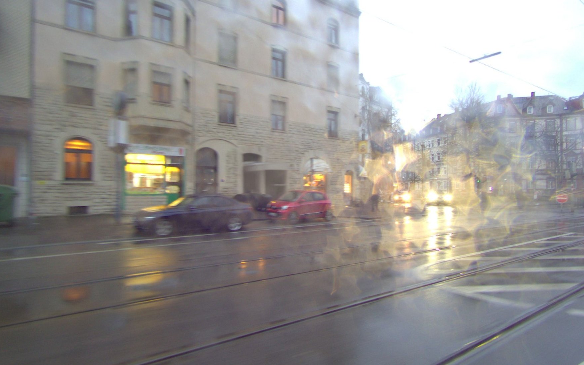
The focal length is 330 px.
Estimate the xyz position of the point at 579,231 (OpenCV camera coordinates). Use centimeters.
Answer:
(1923, 313, 2224)

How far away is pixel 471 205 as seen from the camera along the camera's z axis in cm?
3321

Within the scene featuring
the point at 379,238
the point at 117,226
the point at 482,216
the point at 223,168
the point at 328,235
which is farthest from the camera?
the point at 482,216

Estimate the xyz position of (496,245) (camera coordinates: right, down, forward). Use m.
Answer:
(5.10, 1.50, 8.29)

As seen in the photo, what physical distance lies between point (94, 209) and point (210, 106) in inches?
323

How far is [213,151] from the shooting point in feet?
65.2

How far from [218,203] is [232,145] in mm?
7276

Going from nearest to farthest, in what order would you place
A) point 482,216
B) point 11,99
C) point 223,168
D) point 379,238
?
point 379,238, point 11,99, point 223,168, point 482,216

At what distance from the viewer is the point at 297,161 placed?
23261 mm

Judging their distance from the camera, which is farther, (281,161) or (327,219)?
(281,161)

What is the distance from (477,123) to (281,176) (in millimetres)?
32784

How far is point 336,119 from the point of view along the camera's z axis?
1013 inches

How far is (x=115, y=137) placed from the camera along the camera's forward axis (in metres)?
12.3

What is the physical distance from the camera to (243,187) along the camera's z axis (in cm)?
1990

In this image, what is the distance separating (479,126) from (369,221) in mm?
30394

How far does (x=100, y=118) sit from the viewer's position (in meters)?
16.1

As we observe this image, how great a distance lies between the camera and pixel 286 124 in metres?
22.8

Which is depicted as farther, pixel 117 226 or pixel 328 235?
pixel 117 226

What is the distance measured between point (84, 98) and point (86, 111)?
0.67 m

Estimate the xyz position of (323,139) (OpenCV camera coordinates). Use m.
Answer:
(2.29, -3.08, 24.60)

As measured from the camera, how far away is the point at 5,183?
11.5m

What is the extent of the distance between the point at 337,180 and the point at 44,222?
18.6 meters

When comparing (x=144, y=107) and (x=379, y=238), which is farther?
(x=144, y=107)
